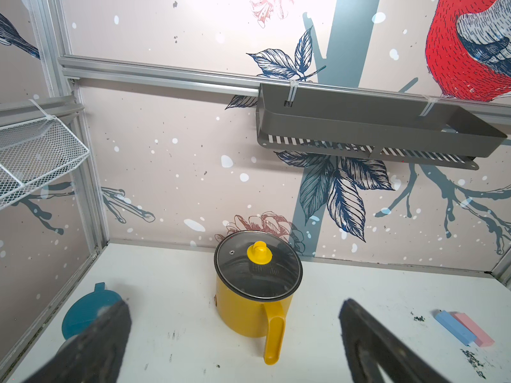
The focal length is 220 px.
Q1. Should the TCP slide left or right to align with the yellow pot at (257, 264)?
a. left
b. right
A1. b. right

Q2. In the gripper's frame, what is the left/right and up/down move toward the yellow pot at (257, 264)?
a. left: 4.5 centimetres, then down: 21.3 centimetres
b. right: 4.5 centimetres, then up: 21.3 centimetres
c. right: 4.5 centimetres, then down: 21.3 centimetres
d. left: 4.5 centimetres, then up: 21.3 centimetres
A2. c. right: 4.5 centimetres, then down: 21.3 centimetres

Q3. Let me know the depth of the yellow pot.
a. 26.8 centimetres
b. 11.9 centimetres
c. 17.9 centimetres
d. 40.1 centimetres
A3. d. 40.1 centimetres

